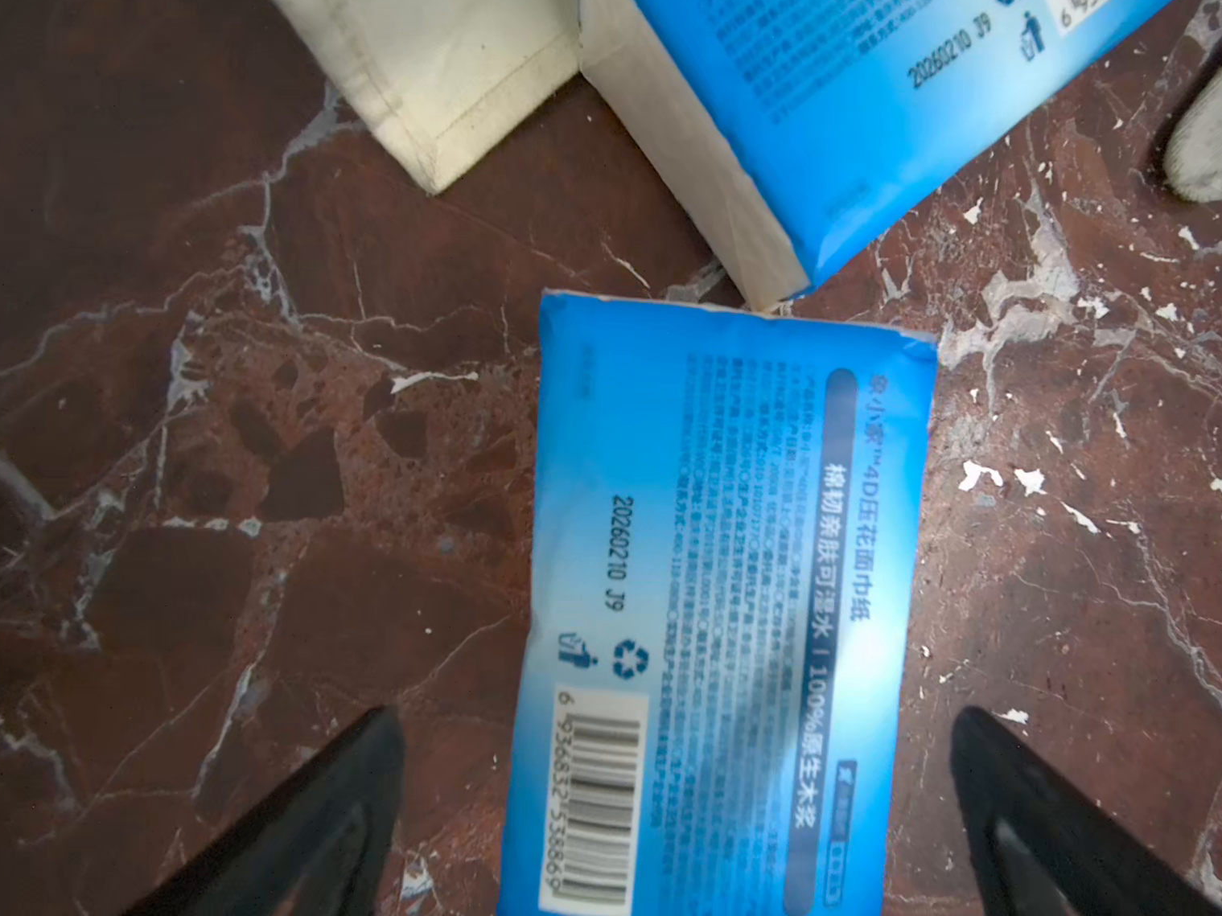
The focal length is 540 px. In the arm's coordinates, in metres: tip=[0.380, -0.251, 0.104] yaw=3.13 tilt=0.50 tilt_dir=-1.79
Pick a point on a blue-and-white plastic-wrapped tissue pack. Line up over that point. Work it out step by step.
Blue-and-white plastic-wrapped tissue pack: pixel (731, 435)
Going straight down, the gripper lands at: (672, 681)
Error right in the image ~ 0.012 m
Error up in the image ~ 0.049 m
Image right, in the arm's axes = (cos(yaw), sin(yaw)) = (cos(3.13), sin(3.13)) = (-1.000, 0.012)
Image up, in the arm's axes = (-sin(yaw), cos(yaw)) = (-0.012, -1.000)
Move = error right * image right + error up * image up = 0.012 * (-1.000, 0.012) + 0.049 * (-0.012, -1.000) = (-0.013, -0.049) m
Goal = tip + move = (0.380, -0.251) + (-0.013, -0.049) = (0.367, -0.300) m
Distance to move = sqrt((-0.013)**2 + (-0.049)**2) = 0.051 m
Lined up to begin with (within 0.02 m)? 0.051 >= 0.02, so no
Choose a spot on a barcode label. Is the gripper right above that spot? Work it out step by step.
Barcode label: pixel (598, 720)
Going straight down, the gripper lands at: (672, 681)
Error right in the image ~ -0.016 m
Error up in the image ~ -0.007 m
Image right, in the arm's axes = (cos(yaw), sin(yaw)) = (cos(3.13), sin(3.13)) = (-1.000, 0.012)
Image up, in the arm's axes = (-sin(yaw), cos(yaw)) = (-0.012, -1.000)
Move = error right * image right + error up * image up = -0.016 * (-1.000, 0.012) + (-0.007) * (-0.012, -1.000) = (0.016, 0.007) m
Goal = tip + move = (0.380, -0.251) + (0.016, 0.007) = (0.396, -0.244) m
Distance to move = sqrt(0.016**2 + 0.007**2) = 0.017 m
Lined up (within 0.02 m)? 0.017 < 0.02, so yes
